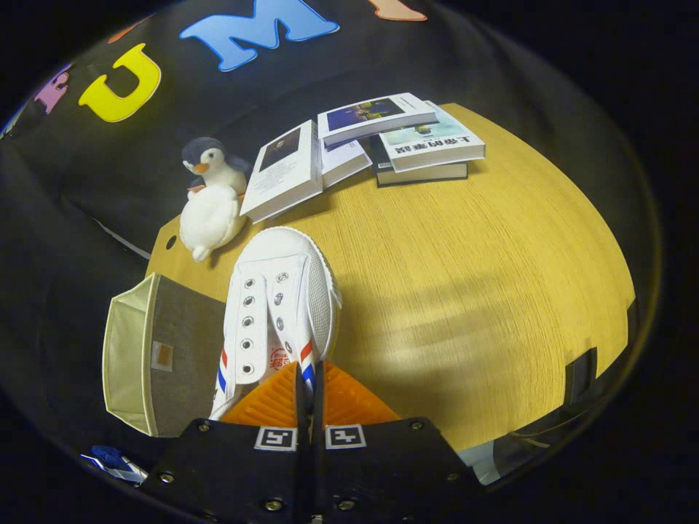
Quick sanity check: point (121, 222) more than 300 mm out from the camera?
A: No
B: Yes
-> B
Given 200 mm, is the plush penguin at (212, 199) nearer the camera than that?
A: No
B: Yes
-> A
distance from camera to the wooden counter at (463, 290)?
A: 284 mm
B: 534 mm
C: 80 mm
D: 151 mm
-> A
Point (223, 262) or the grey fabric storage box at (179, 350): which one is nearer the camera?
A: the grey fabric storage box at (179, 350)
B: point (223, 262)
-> A
